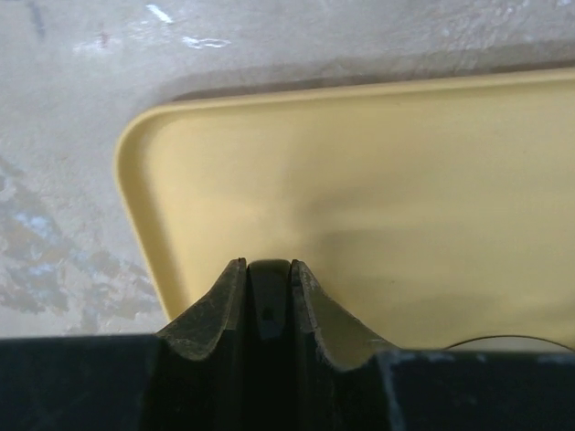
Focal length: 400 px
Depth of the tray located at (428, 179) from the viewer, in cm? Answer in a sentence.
In this image, the depth of the tray located at (428, 179) is roughly 15.4 cm.
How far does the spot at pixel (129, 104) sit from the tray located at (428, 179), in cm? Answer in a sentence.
In the real scene, the tray located at (428, 179) and the spot at pixel (129, 104) are separated by 12.4 cm, point to point.
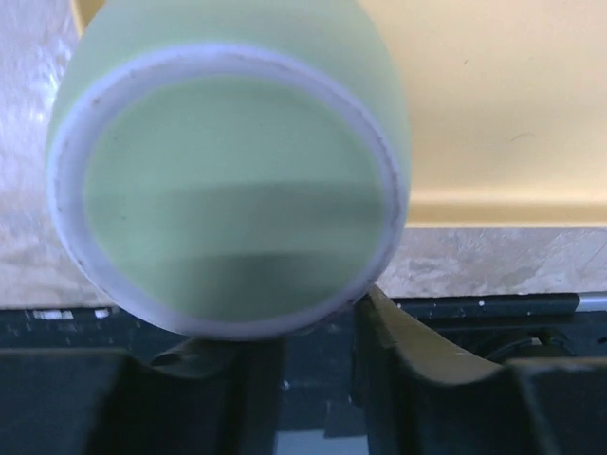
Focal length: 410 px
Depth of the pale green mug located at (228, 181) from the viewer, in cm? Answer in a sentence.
In this image, the depth of the pale green mug located at (228, 181) is roughly 7.7 cm.
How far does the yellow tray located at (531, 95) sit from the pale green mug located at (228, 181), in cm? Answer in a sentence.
In the real scene, the pale green mug located at (228, 181) and the yellow tray located at (531, 95) are separated by 14.3 cm, point to point.
